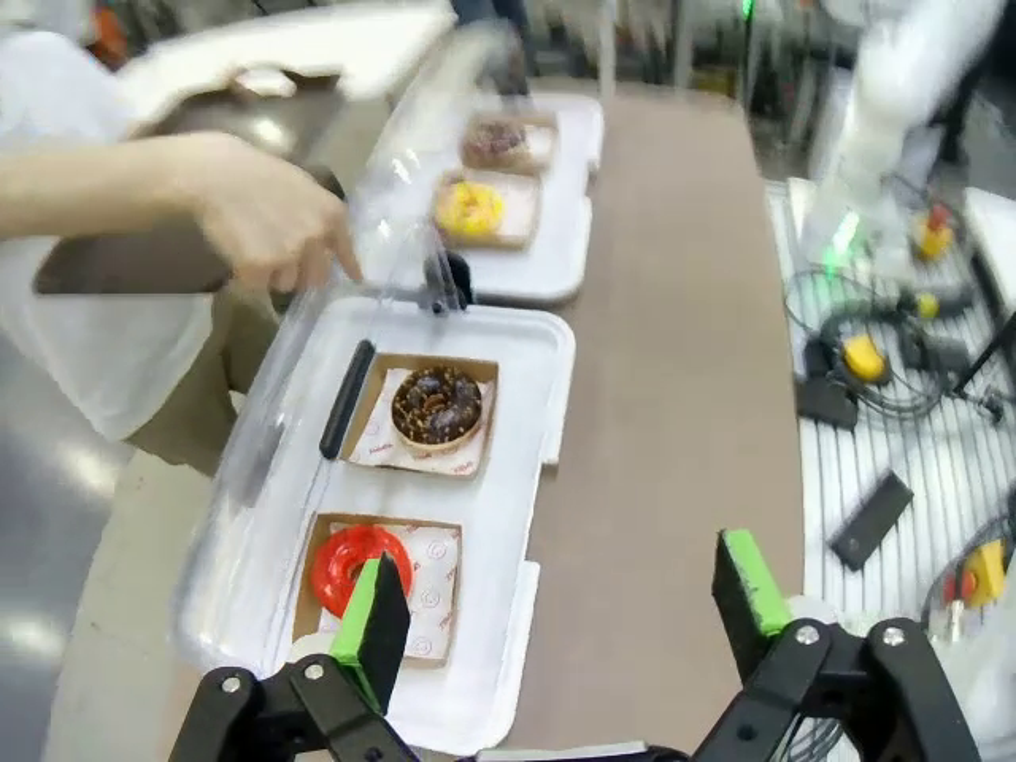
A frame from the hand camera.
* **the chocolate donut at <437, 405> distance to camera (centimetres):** 57.6
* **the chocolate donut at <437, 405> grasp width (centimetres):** 9.0
